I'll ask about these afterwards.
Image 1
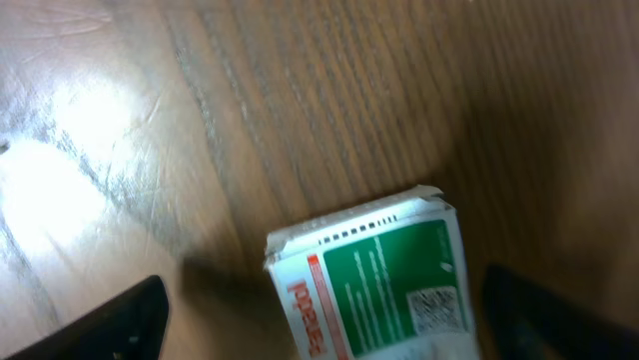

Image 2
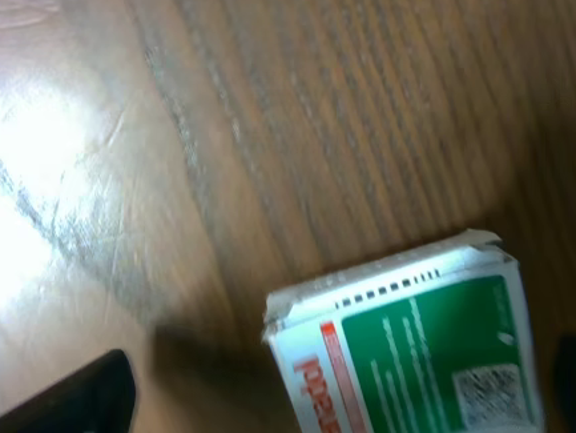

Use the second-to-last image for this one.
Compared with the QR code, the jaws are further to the left in the image.
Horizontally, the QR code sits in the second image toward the right.
